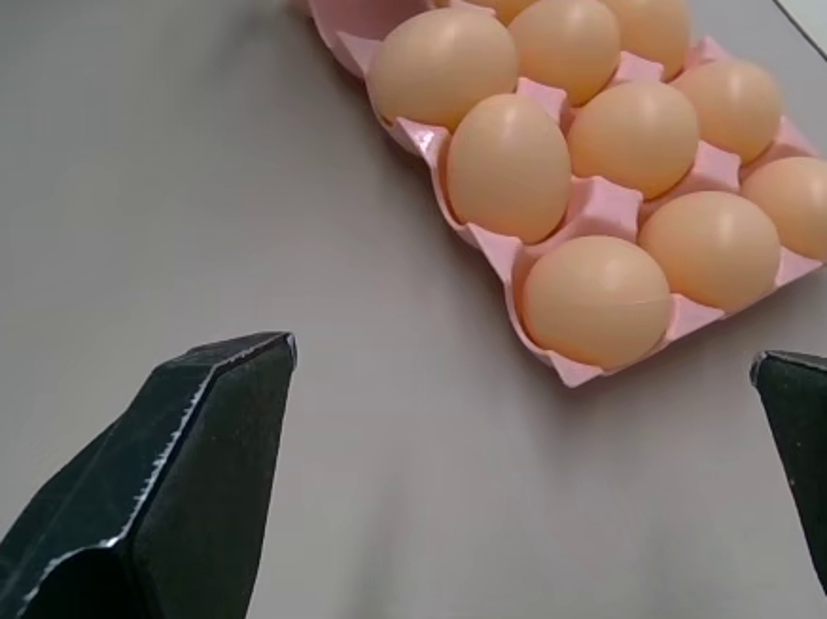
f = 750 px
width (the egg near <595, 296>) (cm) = 4.2
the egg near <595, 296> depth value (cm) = 20.3
